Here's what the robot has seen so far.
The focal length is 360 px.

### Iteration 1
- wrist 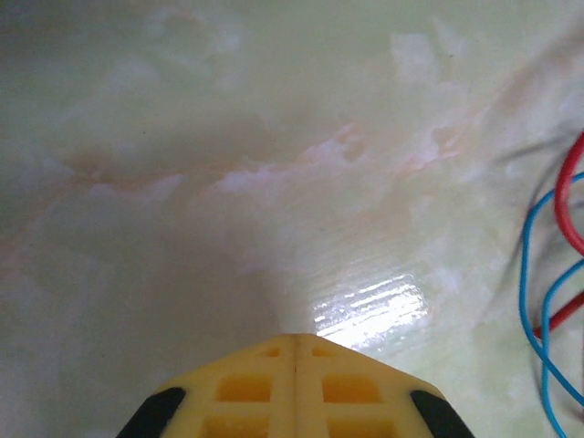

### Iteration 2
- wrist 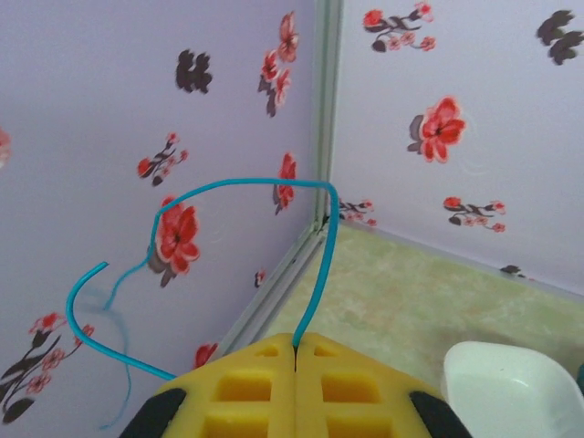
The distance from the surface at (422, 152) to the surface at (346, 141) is 0.147m.
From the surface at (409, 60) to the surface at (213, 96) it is 0.337m.
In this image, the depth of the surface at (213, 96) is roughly 0.412m.
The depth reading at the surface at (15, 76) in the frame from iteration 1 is 0.078m.
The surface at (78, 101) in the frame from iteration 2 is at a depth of 0.278m.
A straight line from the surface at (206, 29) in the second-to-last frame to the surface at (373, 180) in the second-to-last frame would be 0.058m long.
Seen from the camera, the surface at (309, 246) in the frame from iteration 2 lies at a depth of 0.767m.
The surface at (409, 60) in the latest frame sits 0.568m from the camera.
